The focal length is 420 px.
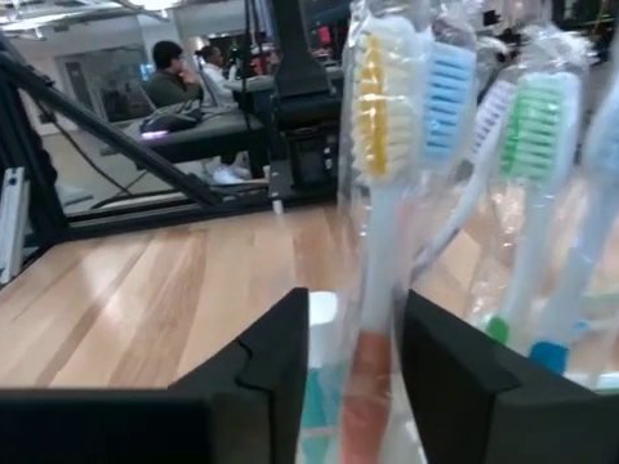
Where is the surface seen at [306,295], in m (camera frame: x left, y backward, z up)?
(0.001, -0.101, -0.015)

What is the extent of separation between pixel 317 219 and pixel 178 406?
1.530 feet

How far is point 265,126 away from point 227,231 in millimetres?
465

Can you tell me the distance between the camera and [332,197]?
21.82 inches

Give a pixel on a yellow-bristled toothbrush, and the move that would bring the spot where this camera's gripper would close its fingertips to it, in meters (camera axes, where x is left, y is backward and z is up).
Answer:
(379, 129), offset (-0.003, 0.023, 0.040)

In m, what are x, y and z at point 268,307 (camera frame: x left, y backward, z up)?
(0.033, -0.338, -0.061)

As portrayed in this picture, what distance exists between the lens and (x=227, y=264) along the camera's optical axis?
421 mm

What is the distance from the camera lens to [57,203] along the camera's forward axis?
54.5 cm

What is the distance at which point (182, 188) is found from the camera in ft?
1.780

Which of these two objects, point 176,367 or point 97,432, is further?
point 176,367

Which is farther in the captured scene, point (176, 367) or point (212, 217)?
point (212, 217)

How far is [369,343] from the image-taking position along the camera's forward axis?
0.094 metres

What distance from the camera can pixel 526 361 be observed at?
0.217 feet

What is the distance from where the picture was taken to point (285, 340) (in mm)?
75

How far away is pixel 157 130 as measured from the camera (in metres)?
0.932

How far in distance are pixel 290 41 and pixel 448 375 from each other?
507mm

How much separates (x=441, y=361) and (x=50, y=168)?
59.8 cm
